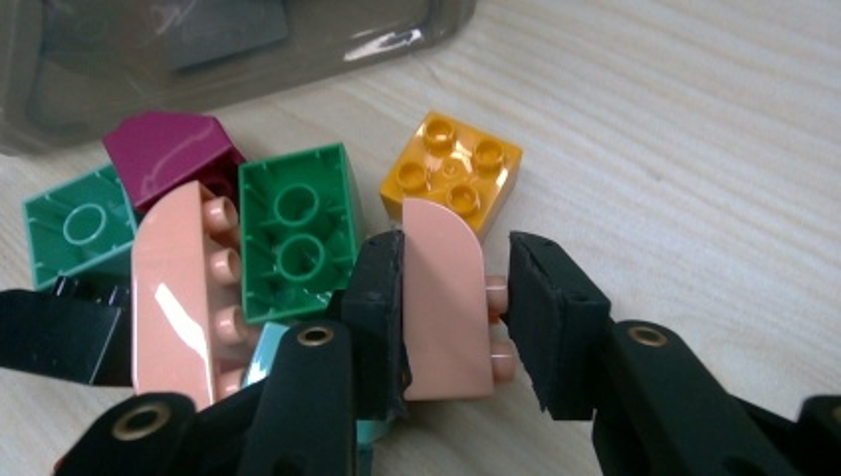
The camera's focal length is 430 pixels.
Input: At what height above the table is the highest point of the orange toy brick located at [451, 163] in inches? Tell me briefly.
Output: It reaches 0.9 in.
